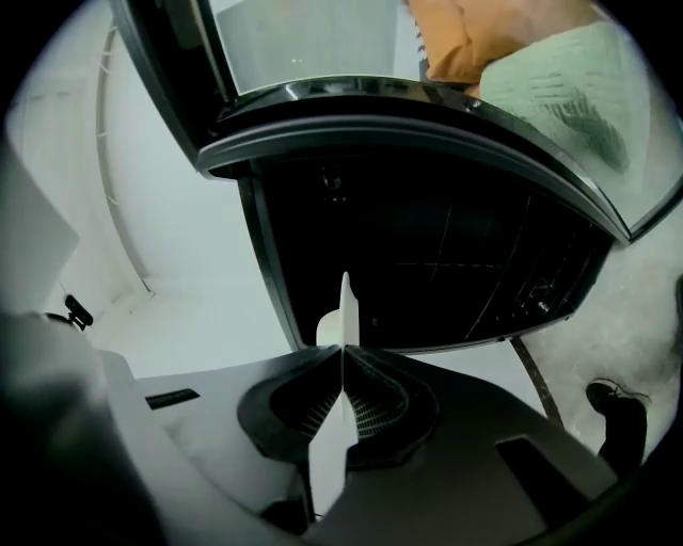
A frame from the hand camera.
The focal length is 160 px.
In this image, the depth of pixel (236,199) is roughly 59 centimetres.
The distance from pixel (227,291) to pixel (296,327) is 89 centimetres.
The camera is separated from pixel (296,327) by 27 centimetres.
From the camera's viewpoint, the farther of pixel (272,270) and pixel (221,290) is pixel (221,290).
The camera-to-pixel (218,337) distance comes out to 66 centimetres.
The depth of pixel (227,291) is 88 centimetres.
